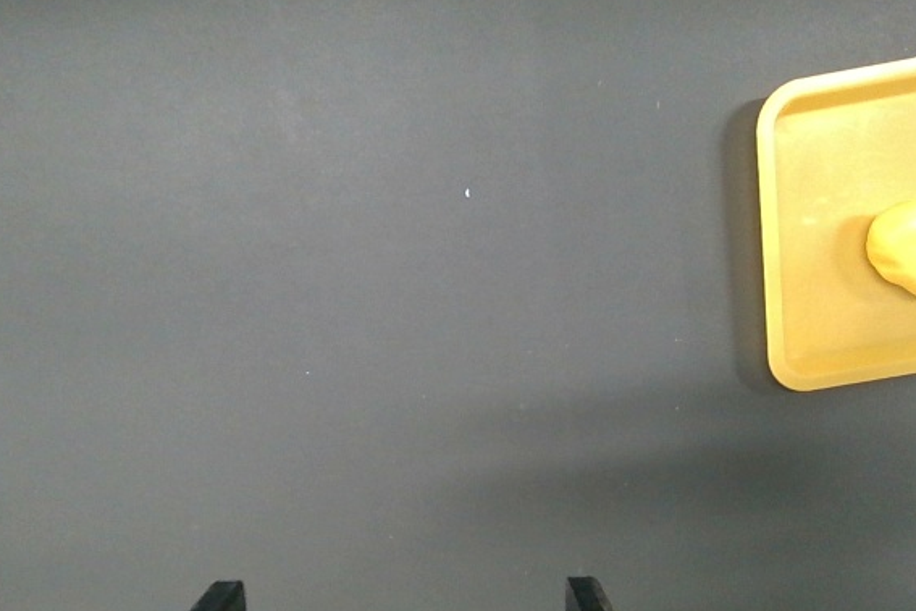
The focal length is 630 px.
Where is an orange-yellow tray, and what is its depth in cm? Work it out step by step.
Pixel: (857, 141)
Opposite edges: (858, 70), (858, 380)
Span in pixels = 380 - 70 = 310 px
True span ≈ 25.9 cm
Distance = focal length × true span / span in pixels = 630 × 25.9 / 310 = 52.6 cm
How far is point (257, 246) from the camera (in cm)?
55.7
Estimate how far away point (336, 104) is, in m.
0.53
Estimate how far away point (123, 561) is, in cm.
62.7
